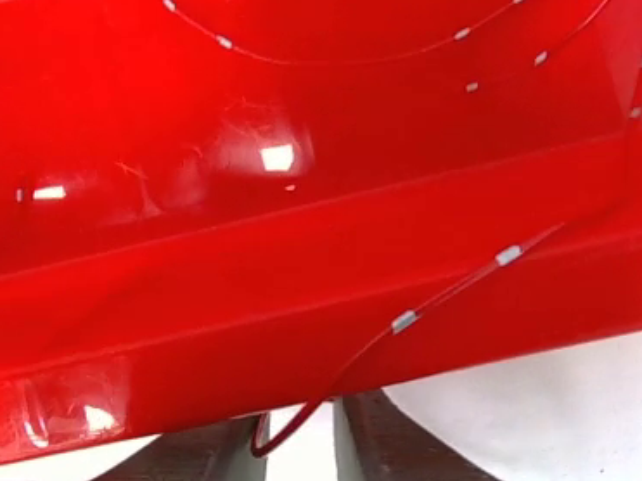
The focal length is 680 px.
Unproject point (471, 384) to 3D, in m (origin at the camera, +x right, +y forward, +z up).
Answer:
(0.036, 0.163, -0.035)

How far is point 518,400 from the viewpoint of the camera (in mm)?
164

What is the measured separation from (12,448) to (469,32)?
108mm

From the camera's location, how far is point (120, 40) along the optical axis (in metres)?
0.14

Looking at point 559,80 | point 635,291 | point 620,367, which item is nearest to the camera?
point 635,291

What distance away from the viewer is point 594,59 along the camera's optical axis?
0.13m

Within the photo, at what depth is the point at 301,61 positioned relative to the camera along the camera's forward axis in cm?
13.5

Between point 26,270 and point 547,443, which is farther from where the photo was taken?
point 547,443

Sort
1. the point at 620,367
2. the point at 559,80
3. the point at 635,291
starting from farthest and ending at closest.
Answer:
1. the point at 620,367
2. the point at 559,80
3. the point at 635,291

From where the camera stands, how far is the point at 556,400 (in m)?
0.16

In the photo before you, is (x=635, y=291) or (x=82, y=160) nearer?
(x=635, y=291)

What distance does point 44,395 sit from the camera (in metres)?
0.09

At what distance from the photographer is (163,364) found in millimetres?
94

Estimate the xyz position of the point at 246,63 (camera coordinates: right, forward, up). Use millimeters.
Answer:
(-16, 135, 35)

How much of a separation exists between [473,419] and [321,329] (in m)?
0.09

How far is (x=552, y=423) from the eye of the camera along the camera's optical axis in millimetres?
164

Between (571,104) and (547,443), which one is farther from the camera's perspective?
(547,443)

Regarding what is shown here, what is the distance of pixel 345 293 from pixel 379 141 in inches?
2.01

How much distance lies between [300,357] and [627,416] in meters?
0.11

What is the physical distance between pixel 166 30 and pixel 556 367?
0.12m

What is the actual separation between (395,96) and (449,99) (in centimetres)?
1.0

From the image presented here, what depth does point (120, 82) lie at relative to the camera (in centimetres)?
13.8

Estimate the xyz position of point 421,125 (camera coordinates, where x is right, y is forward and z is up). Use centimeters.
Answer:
(1.9, 13.5, 2.2)
